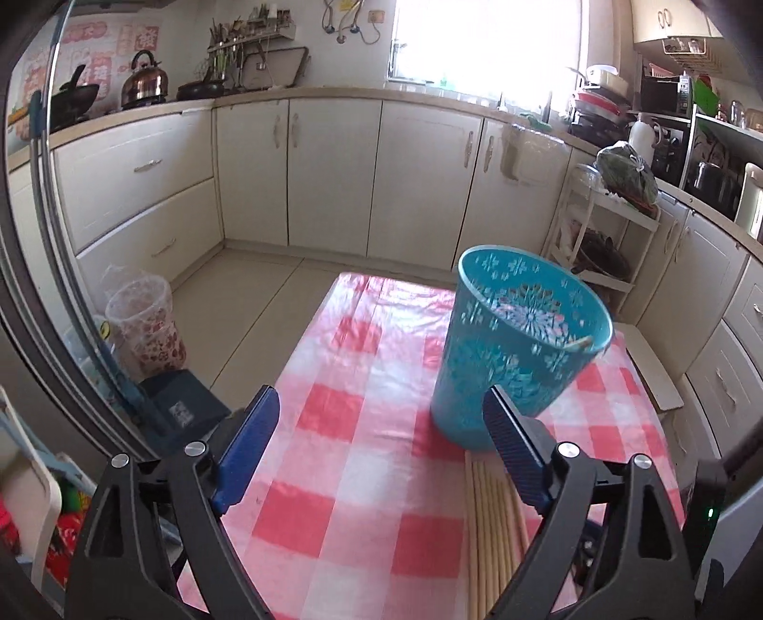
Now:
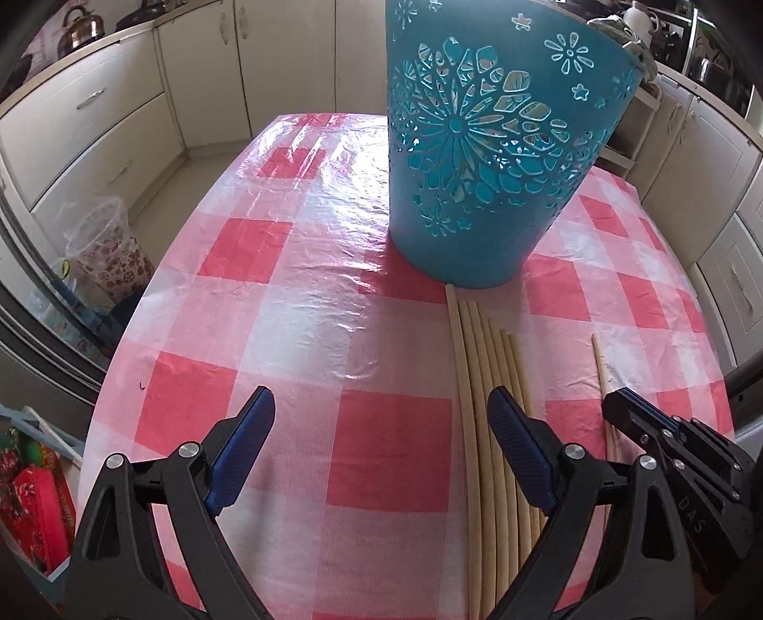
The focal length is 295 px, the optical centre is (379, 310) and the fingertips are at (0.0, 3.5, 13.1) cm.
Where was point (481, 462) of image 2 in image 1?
[478, 552]
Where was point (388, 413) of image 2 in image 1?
[427, 527]
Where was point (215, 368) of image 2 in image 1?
[317, 496]
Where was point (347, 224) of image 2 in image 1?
[402, 402]
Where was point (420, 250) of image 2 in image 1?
[450, 428]
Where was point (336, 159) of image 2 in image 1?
[390, 337]
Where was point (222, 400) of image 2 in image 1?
[324, 516]
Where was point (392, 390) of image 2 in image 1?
[430, 514]
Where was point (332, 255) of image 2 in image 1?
[393, 427]
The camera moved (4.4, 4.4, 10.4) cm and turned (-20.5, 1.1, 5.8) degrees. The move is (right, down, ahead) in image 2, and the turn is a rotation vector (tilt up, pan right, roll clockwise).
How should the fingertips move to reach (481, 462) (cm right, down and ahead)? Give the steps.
Match in image 1: (478, 552)
Lens distortion: too large to triangulate
Depth by eye ≈ 11.9 cm
Right of the camera ≈ 4.8 cm
Down from the camera ≈ 7.1 cm
From the fingertips = (right, down, depth) - fingertips = (4.8, 7.1, 11.9) - (0.0, 3.5, 13.1) = (4.8, 3.6, -1.2) cm
Between the fingers? no
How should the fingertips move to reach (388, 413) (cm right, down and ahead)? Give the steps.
Match in image 1: (427, 527)
Lens distortion: too large to triangulate
Depth by eye ≈ 13.0 cm
Right of the camera ≈ 0.4 cm
Down from the camera ≈ 4.8 cm
From the fingertips = (right, down, depth) - fingertips = (0.4, 4.8, 13.0) - (0.0, 3.5, 13.1) = (0.4, 1.3, -0.1) cm
Between the fingers? maybe
